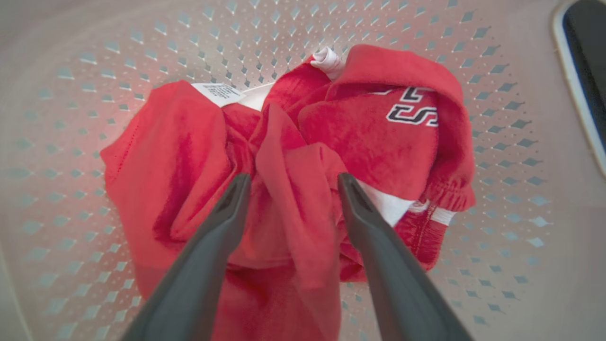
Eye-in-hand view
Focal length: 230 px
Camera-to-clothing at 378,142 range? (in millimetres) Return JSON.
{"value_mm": 119}
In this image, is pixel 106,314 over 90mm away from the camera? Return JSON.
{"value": true}
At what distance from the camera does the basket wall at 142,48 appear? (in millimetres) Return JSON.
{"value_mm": 116}
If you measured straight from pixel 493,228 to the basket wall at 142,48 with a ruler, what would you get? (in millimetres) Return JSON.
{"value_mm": 247}
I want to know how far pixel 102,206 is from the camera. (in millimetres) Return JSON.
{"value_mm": 143}
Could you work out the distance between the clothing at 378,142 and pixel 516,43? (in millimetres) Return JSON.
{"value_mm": 100}
